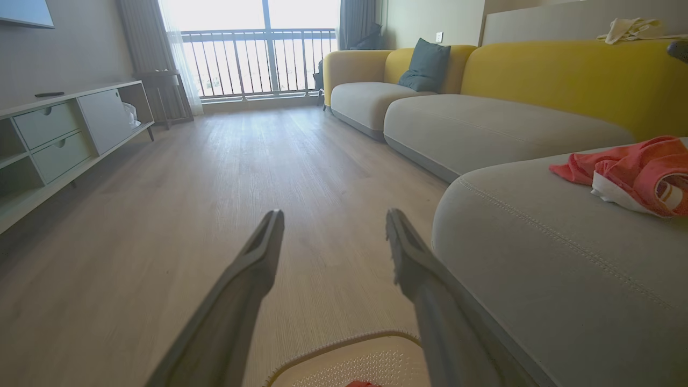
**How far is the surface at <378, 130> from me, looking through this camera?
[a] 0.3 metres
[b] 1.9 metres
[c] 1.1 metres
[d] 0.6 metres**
[b] 1.9 metres

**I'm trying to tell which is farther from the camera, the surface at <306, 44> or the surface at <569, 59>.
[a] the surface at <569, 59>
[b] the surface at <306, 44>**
[b] the surface at <306, 44>

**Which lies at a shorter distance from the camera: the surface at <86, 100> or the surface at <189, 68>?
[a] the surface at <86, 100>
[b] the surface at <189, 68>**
[a] the surface at <86, 100>

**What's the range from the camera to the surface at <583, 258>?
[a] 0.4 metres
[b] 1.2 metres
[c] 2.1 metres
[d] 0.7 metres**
[a] 0.4 metres

